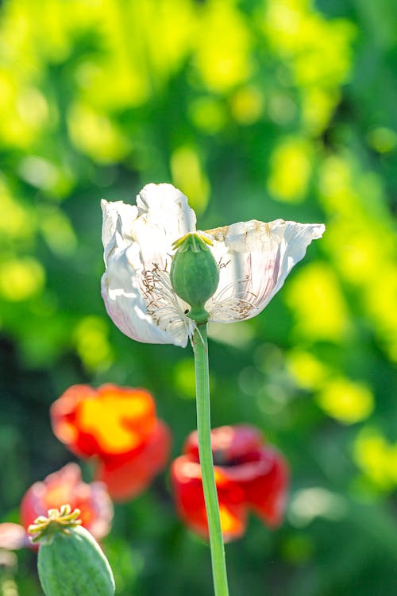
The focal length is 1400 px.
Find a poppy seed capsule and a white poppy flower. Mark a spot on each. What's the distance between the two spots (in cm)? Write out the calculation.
Poppy seed capsule: at (194, 273), depth ~ 51.7 cm
White poppy flower: at (154, 252), depth ~ 55.2 cm
Difference in the image plane ~ 1.9 cm
Depth difference = 55.2 - 51.7 = 3.5 cm
Total distance = sqrt(difference in the image plane**2 + depth difference**2) = sqrt(1.9**2 + 3.5**2) = 4.0 cm
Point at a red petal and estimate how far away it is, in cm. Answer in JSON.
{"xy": [196, 500], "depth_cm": 100.9}
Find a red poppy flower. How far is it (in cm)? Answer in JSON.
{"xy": [233, 481], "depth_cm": 100.0}
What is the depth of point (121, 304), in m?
0.517
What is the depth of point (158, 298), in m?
0.548
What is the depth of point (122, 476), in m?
1.125
